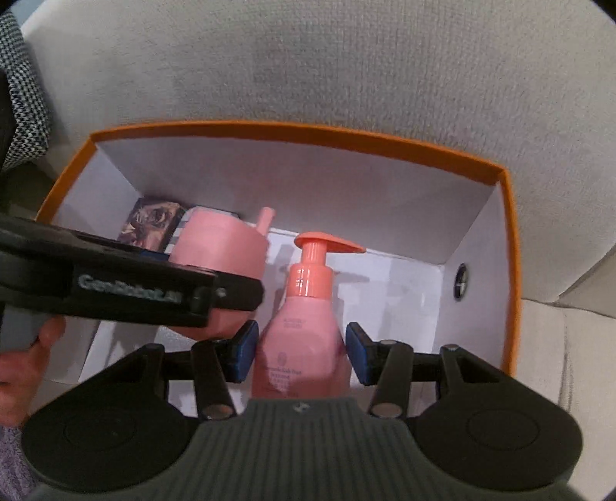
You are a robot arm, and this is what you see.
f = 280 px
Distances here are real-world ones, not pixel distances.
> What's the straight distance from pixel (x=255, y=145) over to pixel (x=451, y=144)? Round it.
0.10m
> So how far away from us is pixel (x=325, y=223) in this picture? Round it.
0.20m
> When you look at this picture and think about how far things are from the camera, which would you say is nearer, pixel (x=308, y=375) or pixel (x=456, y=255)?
Pixel (x=308, y=375)
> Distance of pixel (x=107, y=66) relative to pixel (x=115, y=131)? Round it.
0.05m
